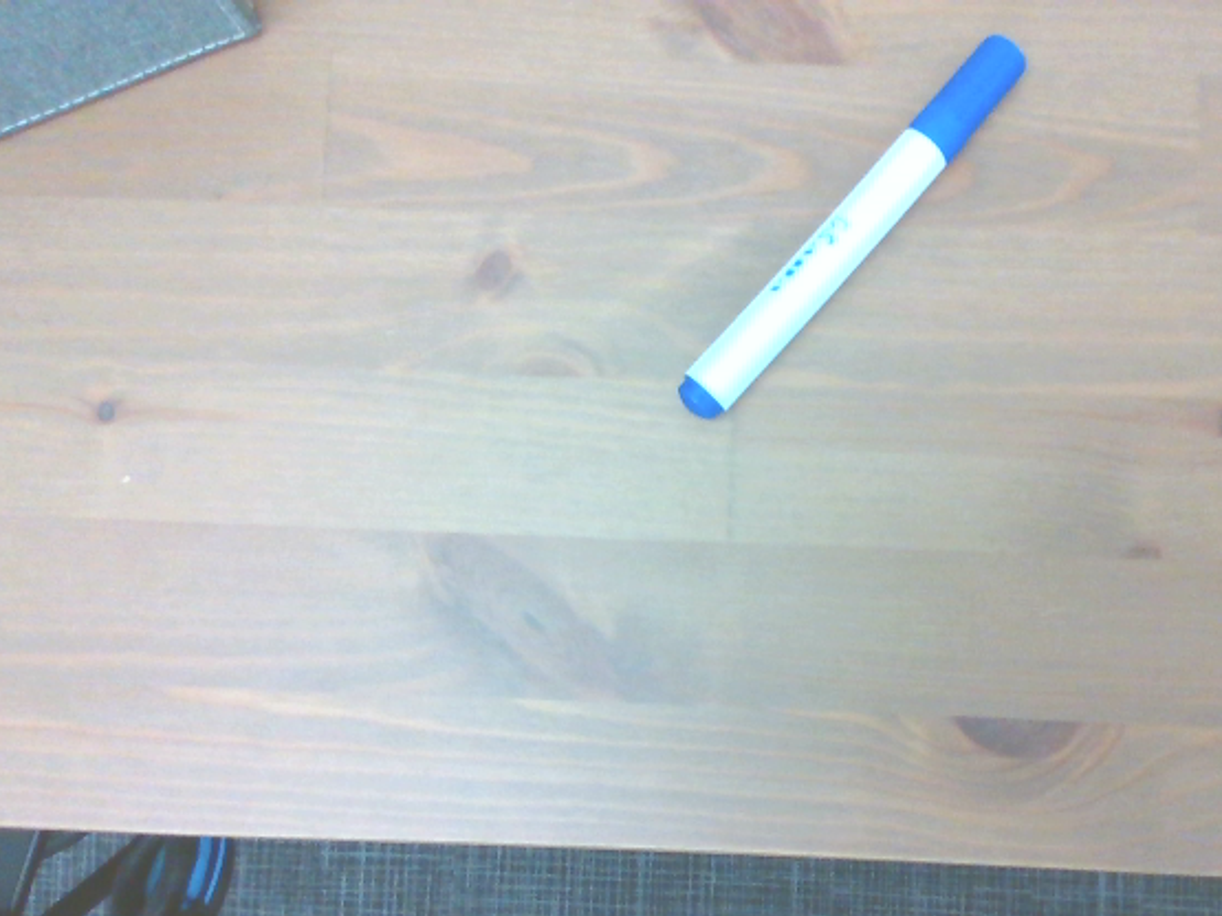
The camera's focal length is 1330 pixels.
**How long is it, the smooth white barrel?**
14.2 cm.

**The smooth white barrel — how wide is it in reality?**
1.6 cm.

